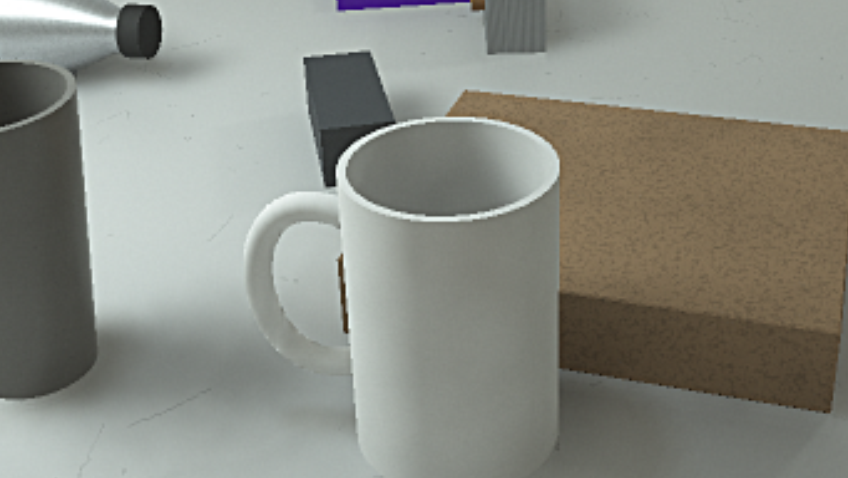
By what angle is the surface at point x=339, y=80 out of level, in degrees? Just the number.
0
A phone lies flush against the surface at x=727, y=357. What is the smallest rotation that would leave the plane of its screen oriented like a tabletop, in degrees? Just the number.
90
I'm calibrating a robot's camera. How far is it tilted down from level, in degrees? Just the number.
31
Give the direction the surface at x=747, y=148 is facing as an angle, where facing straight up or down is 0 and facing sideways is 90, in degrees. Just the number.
0
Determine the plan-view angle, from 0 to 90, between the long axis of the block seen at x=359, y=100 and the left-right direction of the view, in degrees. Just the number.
80
